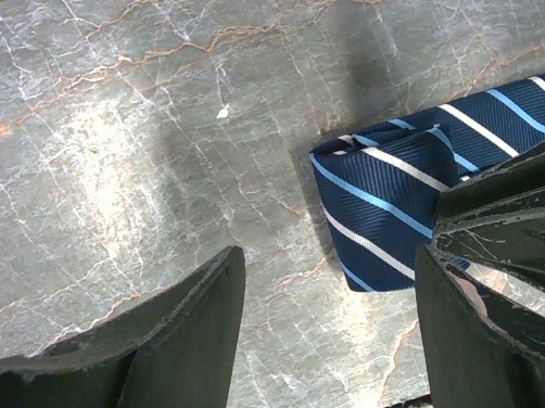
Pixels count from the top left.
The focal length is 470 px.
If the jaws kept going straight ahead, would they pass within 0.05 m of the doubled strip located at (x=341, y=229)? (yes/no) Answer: yes
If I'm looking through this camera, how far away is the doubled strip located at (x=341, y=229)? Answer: about 0.20 m
